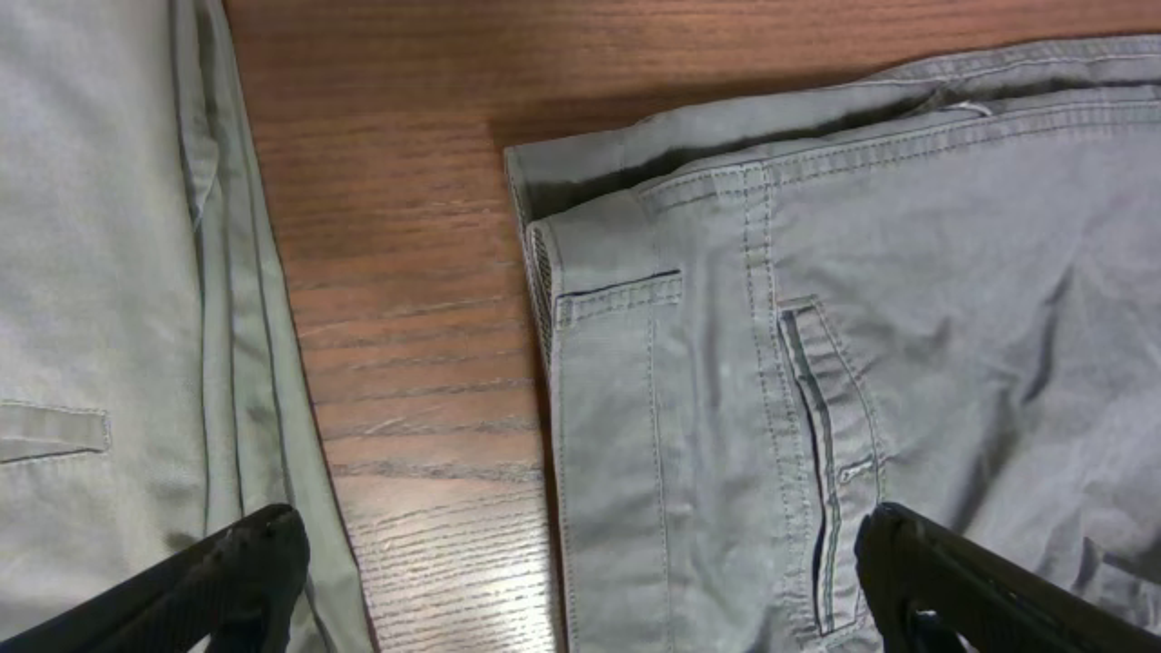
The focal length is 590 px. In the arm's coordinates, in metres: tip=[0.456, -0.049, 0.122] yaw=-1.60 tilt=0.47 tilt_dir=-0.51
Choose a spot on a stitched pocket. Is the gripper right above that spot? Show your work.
Stitched pocket: pixel (831, 401)
Spot straight below the gripper: (503, 402)
Error right in the image ≈ 0.121 m
Error up in the image ≈ 0.002 m
Image right, in the arm's axes = (cos(yaw), sin(yaw)) = (cos(-1.60), sin(-1.60)) = (-0.029, -1.000)
Image up, in the arm's axes = (-sin(yaw), cos(yaw)) = (1.000, -0.029)
Move = error right × image right + error up × image up = 0.121 × (-0.029, -1.000) + 0.002 × (1.000, -0.029) = (-0.002, -0.121) m
New position = tip + move = (0.456, -0.049) + (-0.002, -0.121) = (0.454, -0.170) m
Distance to move = √((-0.002)² + (-0.121)²) = 0.121 m
Lined up (within 0.02 m)? 0.121 ≥ 0.02, so no
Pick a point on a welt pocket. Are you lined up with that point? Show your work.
Welt pocket: pixel (46, 432)
Spot straight below the gripper: (503, 402)
Error right in the image ≈ -0.134 m
Error up in the image ≈ -0.002 m
Image right, in the arm's axes = (cos(yaw), sin(yaw)) = (cos(-1.60), sin(-1.60)) = (-0.029, -1.000)
Image up, in the arm's axes = (-sin(yaw), cos(yaw)) = (1.000, -0.029)
Move = error right × image right + error up × image up = -0.134 × (-0.029, -1.000) + (-0.002) × (1.000, -0.029) = (0.002, 0.134) m
New position = tip + move = (0.456, -0.049) + (0.002, 0.134) = (0.458, 0.085) m
Distance to move = √(0.002² + 0.134²) = 0.134 m
Lined up (within 0.02 m)? 0.134 ≥ 0.02, so no
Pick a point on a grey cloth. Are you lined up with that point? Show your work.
Grey cloth: pixel (844, 263)
Spot straight below the gripper: (503, 402)
Error right in the image ≈ 0.126 m
Error up in the image ≈ 0.054 m
Image right, in the arm's axes = (cos(yaw), sin(yaw)) = (cos(-1.60), sin(-1.60)) = (-0.029, -1.000)
Image up, in the arm's axes = (-sin(yaw), cos(yaw)) = (1.000, -0.029)
Move = error right × image right + error up × image up = 0.126 × (-0.029, -1.000) + 0.054 × (1.000, -0.029) = (0.050, -0.128) m
New position = tip + move = (0.456, -0.049) + (0.050, -0.128) = (0.506, -0.177) m
Distance to move = √(0.050² + (-0.128)²) = 0.137 m
Lined up (within 0.02 m)? 0.137 ≥ 0.02, so no
